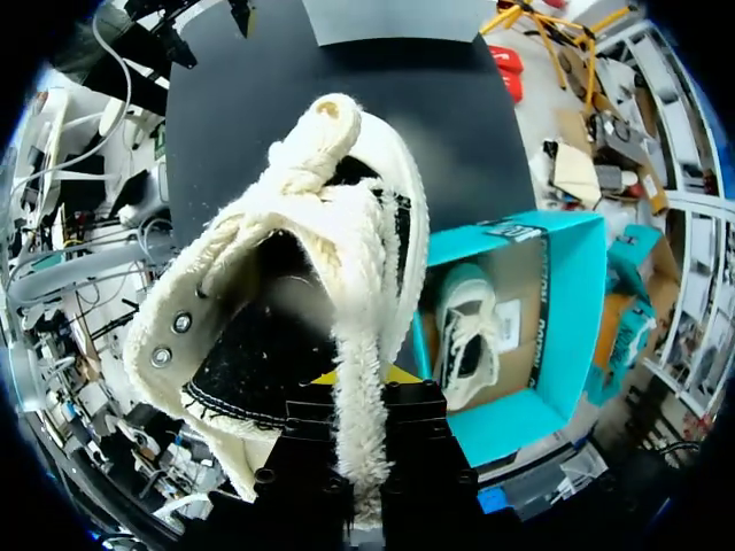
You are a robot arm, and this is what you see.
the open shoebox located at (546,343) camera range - 367 millimeters
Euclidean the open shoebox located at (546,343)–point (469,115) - 442 millimeters
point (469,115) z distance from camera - 318 millimeters
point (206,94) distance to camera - 301 millimeters
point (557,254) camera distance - 314 millimeters
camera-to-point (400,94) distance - 313 millimeters
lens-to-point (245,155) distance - 336 millimeters
